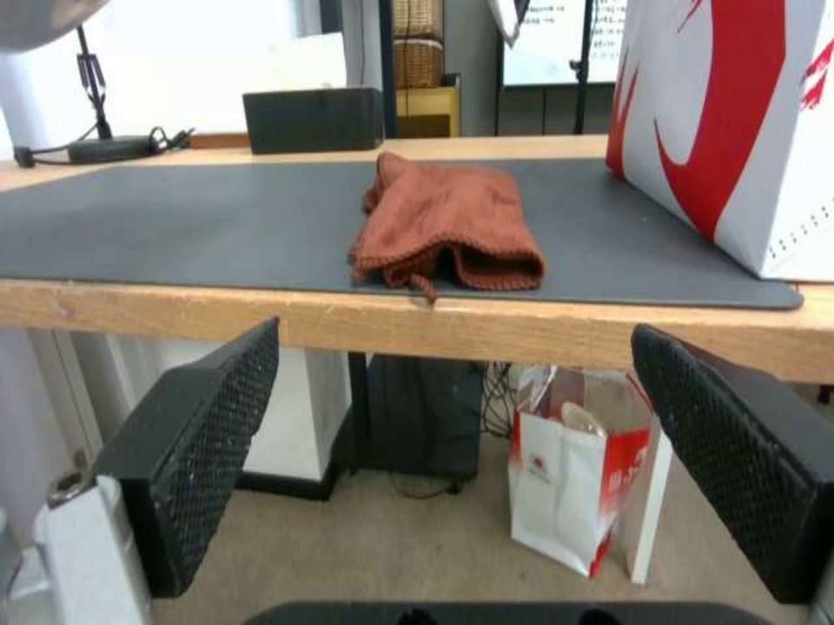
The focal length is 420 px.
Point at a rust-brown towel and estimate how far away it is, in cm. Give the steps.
Pixel: (448, 217)
Edge pixels: (364, 219), (537, 244)
Apparent size = √((537 - 364)² + (244 - 219)²) = 175 px
Physical size ≈ 10.7 cm
Distance = focal length × physical size / apparent size = 420 × 10.7 / 175 = 25.7 cm
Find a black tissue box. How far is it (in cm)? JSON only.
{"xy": [313, 121], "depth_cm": 71.9}
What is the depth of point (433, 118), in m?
2.205
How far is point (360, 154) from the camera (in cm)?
70.6
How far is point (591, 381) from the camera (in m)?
1.117
